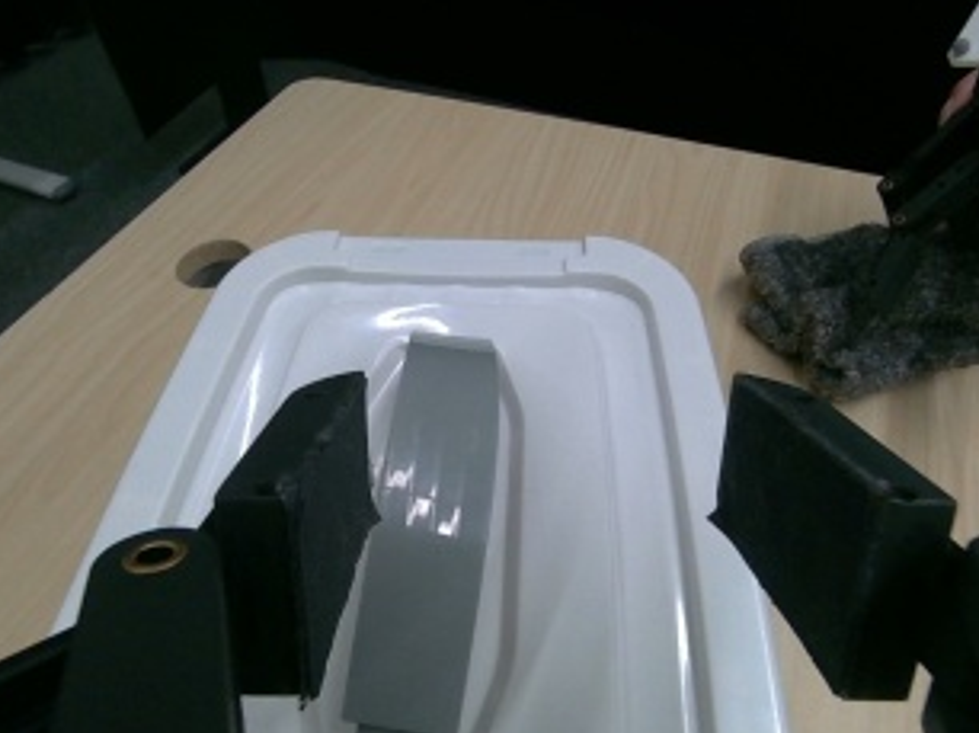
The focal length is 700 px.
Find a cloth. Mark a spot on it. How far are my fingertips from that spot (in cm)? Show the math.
Where the fingertips would meet: at (545, 424), depth ≈ 11.4 cm
Cloth: at (951, 328), depth ≈ 37.9 cm
Ahead = object depth - fingertip depth = 37.9 - 11.4 = 26.5 cm
Right of the fingertips ≈ 24.6 cm
Down from the fingertips ≈ -3.5 cm
Straight-line distance = √(ahead² + right² + down²) = √(26.5² + 24.6² + (-3.5)²) = 36.3 cm
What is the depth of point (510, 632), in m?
0.163
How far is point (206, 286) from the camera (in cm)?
44.7
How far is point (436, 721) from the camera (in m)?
0.139
